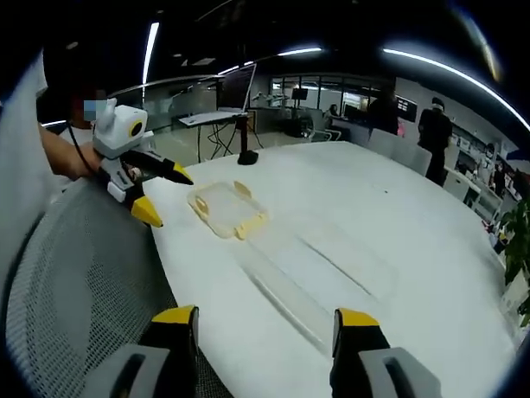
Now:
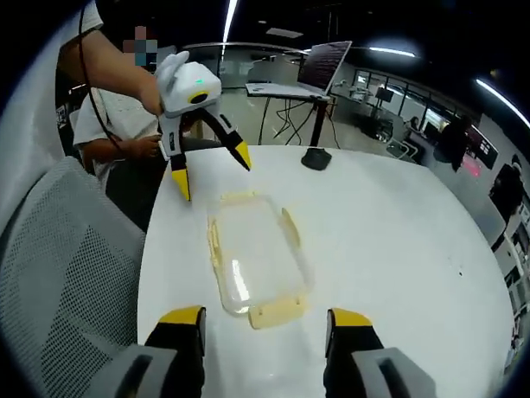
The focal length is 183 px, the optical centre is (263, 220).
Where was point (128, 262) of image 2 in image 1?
[142, 243]
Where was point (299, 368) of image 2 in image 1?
[281, 253]
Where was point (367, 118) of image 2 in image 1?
[288, 121]
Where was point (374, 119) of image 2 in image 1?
[295, 120]
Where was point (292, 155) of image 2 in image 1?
[228, 161]
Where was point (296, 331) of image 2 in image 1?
[268, 236]
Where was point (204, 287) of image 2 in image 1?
[203, 233]
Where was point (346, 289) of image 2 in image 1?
[290, 211]
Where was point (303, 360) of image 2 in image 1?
[280, 248]
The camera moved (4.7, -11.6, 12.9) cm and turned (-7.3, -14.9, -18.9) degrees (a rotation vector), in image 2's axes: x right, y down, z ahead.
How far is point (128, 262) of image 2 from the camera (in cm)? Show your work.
In image 1: (142, 243)
Lens distortion: too large to triangulate
Depth ≈ 19.7 cm
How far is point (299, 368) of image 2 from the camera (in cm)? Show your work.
In image 1: (281, 253)
Lens distortion: too large to triangulate
Depth ≈ 13.7 cm
